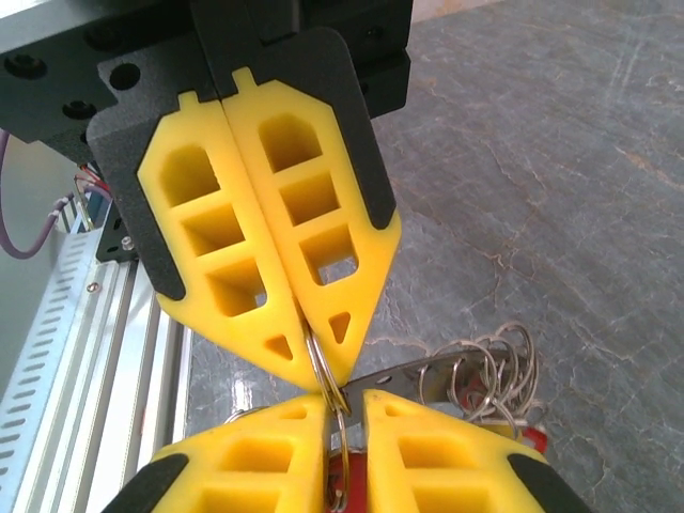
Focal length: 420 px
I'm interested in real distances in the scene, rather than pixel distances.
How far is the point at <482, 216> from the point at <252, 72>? I'd say 30 centimeters.
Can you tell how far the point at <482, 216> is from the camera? Roughly 35 centimeters.
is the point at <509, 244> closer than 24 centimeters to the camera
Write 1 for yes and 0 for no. 0
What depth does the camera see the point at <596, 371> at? Around 25 centimeters.
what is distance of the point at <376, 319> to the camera It's roughly 30 centimeters from the lens.
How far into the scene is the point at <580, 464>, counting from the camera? Close to 22 centimeters.
